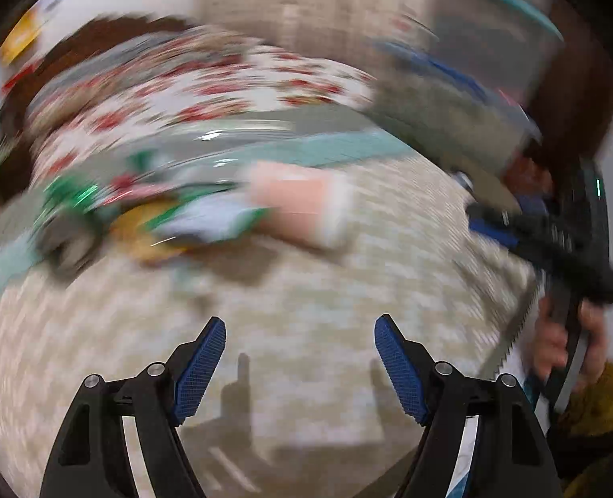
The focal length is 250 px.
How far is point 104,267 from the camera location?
6.19 inches

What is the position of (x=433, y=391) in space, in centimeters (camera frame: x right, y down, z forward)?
(4.2, 4.6, 6.2)

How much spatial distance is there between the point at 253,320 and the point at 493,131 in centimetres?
60.5

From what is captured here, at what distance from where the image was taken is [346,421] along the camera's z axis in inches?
4.87

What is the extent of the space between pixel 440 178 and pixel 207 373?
393 mm

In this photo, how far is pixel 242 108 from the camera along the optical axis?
56.5 centimetres

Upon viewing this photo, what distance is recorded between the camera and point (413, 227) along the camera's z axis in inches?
9.72

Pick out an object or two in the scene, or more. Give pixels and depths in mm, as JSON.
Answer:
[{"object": "mat", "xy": [309, 371], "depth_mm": 142}, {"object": "bed", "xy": [229, 83], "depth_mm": 759}]

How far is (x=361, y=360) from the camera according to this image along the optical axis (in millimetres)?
151

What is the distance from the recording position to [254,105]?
1.902 ft

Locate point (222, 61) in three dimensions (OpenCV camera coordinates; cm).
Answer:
(-45.2, -104.3, 100.1)

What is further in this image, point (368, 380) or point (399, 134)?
point (399, 134)

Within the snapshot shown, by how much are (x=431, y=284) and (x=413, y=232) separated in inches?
2.52

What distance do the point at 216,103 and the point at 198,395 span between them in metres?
0.74

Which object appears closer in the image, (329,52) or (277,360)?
(277,360)

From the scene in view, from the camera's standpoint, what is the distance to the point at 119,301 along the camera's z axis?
143 millimetres

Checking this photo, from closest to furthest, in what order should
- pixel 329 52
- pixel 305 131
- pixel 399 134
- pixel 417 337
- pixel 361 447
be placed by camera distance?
pixel 361 447 → pixel 417 337 → pixel 305 131 → pixel 399 134 → pixel 329 52

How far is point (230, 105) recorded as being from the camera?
1.896 ft
